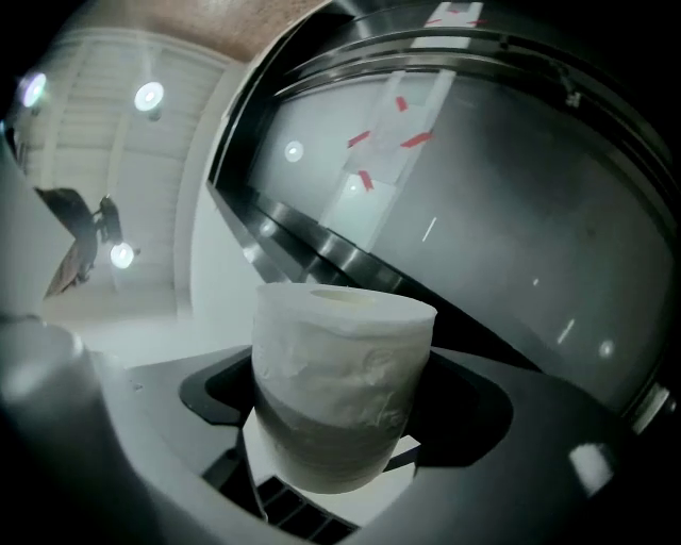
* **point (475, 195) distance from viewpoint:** 30.3 centimeters.
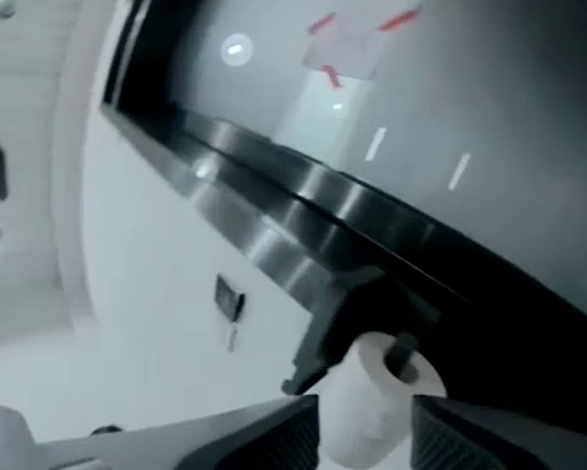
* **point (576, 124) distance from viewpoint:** 24.1 centimeters.
